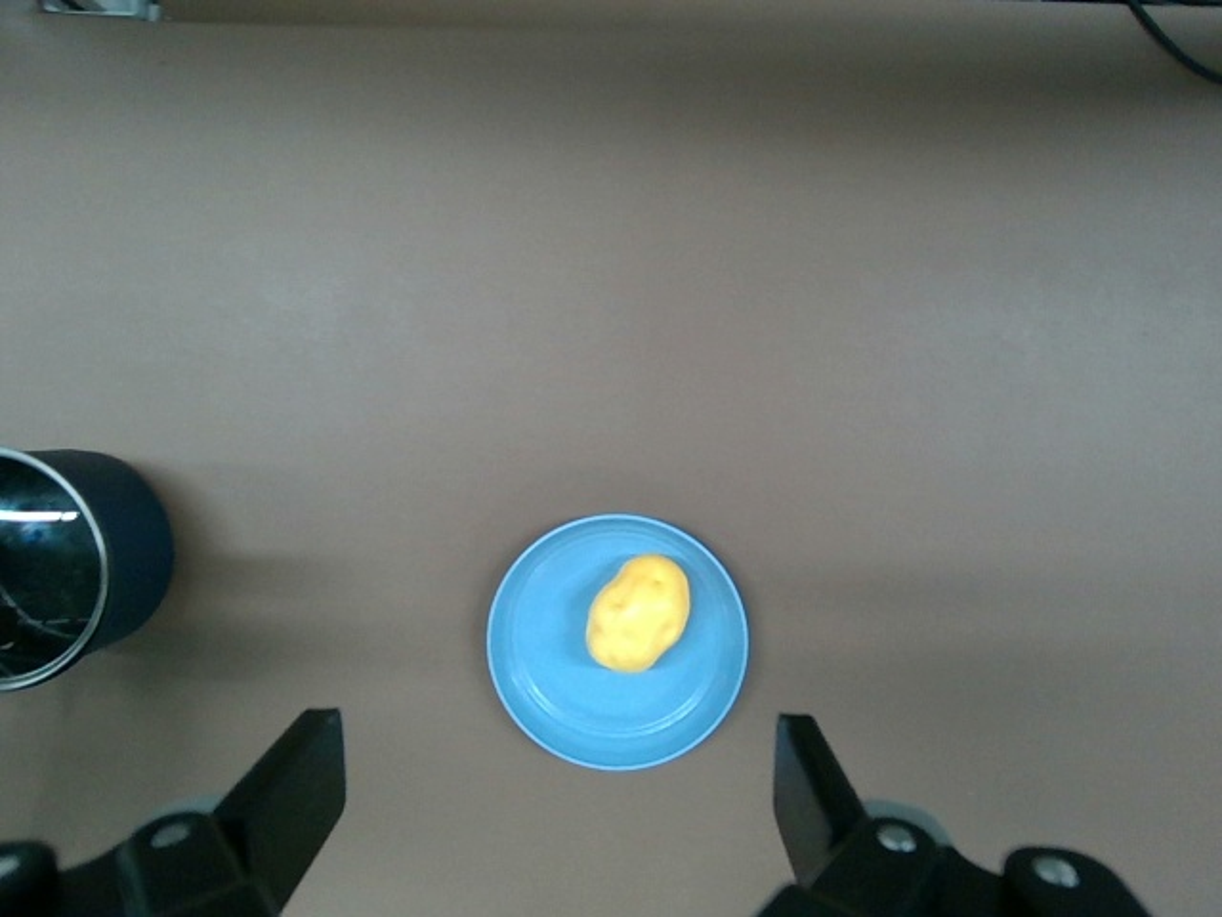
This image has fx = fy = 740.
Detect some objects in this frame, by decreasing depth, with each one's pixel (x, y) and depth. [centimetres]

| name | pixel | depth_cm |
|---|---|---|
| blue plate | [583, 713] | 58.4 |
| dark metal cup | [86, 545] | 56.2 |
| yellow potato | [632, 621] | 53.4 |

